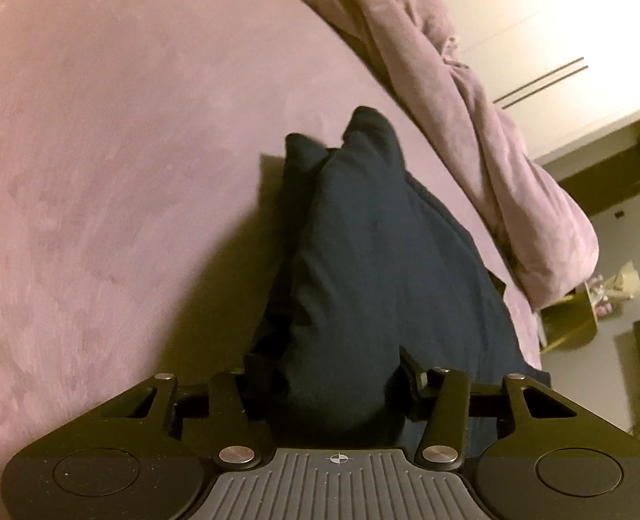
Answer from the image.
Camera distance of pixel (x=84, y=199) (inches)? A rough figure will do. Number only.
6
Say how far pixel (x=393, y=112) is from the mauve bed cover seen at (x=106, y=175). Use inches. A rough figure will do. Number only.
21
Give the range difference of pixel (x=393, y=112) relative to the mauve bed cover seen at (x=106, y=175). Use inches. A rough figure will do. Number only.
16
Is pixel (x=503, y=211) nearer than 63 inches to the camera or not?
yes
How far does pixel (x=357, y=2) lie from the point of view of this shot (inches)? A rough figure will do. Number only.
21
